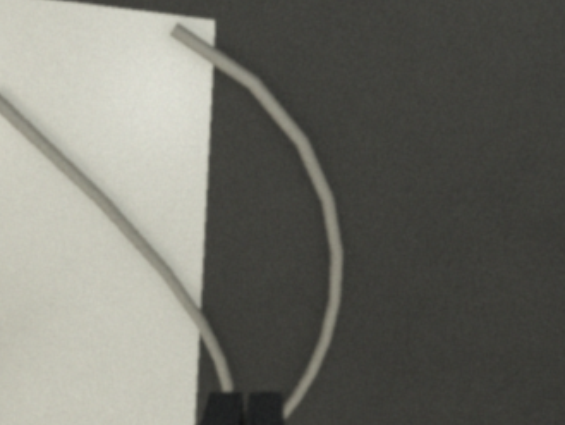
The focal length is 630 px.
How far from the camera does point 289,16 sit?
21.3 centimetres

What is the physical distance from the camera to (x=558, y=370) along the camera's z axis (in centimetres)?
29.7

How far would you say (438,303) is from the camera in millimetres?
275

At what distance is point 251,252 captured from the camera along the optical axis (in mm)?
260

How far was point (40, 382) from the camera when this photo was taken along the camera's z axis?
29.4 centimetres

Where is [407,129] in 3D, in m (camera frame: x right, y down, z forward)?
(0.047, -0.031, 0.234)

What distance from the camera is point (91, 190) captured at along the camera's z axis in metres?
0.240

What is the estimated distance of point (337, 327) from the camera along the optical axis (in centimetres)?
28.1

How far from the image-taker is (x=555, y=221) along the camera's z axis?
25.4 cm

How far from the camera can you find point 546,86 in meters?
0.226
